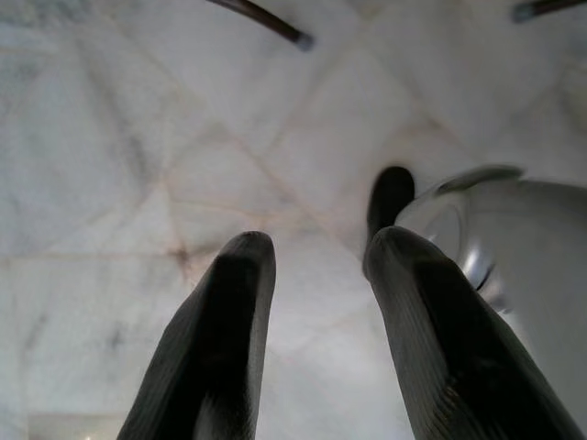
Question: Between the point at x=210, y=166 and the point at x=171, y=329, which is further from where the shot was taken?
Answer: the point at x=210, y=166

Question: Distance, the point at x=12, y=243 to the point at x=210, y=166? (in cm) No need to be exact.
Answer: 47 centimetres

Question: Estimate the real-world distance between the point at x=171, y=329 and the point at x=118, y=159. (in cm) No need to be exact.
Answer: 74 centimetres

